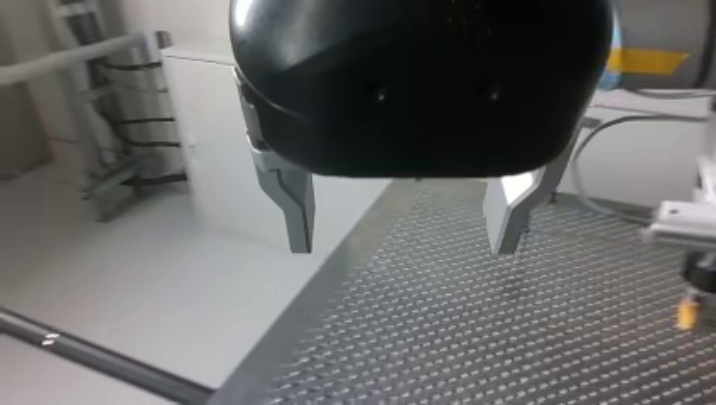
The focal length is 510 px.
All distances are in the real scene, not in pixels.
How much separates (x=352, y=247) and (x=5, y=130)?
2.417 m

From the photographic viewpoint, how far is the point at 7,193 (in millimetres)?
2381

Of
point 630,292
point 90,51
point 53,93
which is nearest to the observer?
point 630,292

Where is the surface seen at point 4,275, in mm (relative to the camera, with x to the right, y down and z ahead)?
(-1293, 207, 1846)

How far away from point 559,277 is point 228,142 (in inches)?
53.63

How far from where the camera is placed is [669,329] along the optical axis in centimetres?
62.3

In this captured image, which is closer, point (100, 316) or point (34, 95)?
point (100, 316)

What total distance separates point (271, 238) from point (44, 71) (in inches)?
37.24

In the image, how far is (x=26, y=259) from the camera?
1.933 meters

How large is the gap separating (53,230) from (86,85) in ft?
1.998

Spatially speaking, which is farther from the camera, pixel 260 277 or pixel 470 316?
pixel 260 277

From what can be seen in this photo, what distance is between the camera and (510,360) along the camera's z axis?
0.580 m

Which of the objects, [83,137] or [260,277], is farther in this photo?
[83,137]

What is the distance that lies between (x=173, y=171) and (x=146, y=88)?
0.371 m

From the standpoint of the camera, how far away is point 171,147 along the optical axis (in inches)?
86.93

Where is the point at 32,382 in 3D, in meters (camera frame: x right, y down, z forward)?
(-0.961, 0.476, 1.490)

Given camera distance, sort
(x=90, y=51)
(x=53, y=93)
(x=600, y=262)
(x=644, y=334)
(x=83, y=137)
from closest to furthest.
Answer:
(x=644, y=334) < (x=600, y=262) < (x=90, y=51) < (x=83, y=137) < (x=53, y=93)

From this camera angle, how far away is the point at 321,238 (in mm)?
1847

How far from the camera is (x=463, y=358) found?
1.909 feet

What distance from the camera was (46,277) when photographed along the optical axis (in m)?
1.838

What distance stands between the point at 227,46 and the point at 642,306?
1550mm

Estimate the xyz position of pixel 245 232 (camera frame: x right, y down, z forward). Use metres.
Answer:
(-0.459, 0.053, 1.994)

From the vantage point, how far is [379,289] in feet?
2.265
